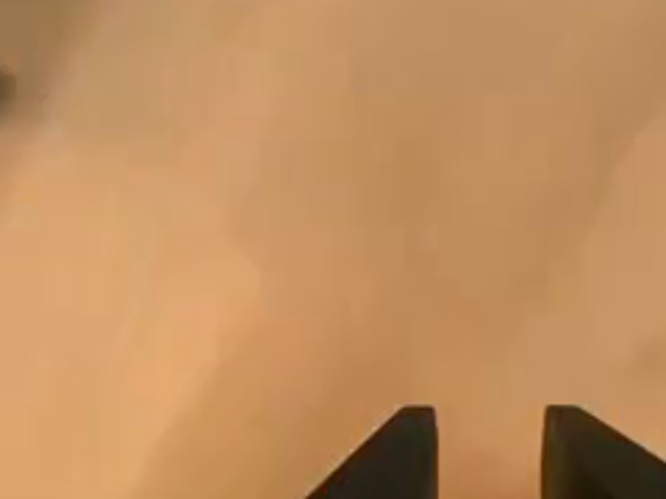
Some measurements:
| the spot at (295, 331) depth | 33.6 cm |
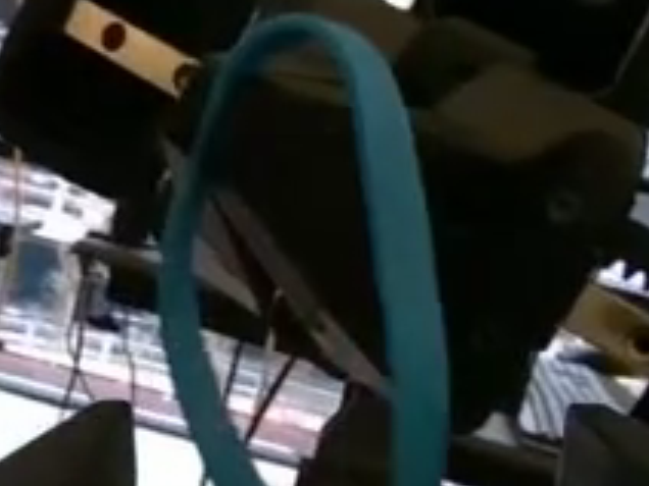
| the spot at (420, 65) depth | 18.5 cm |
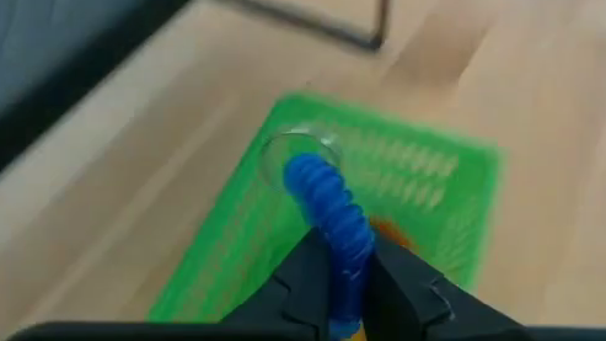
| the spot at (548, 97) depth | 26.8 cm |
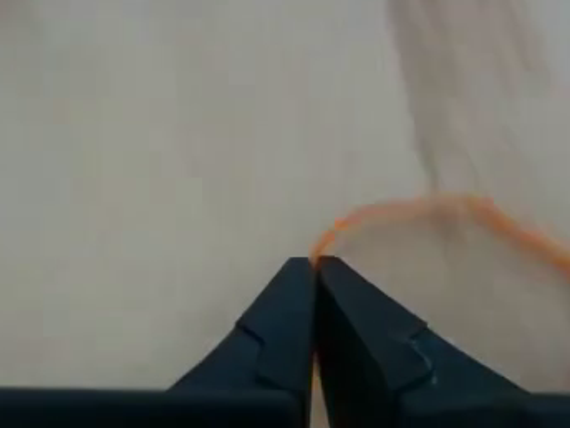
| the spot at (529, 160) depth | 12.8 cm |
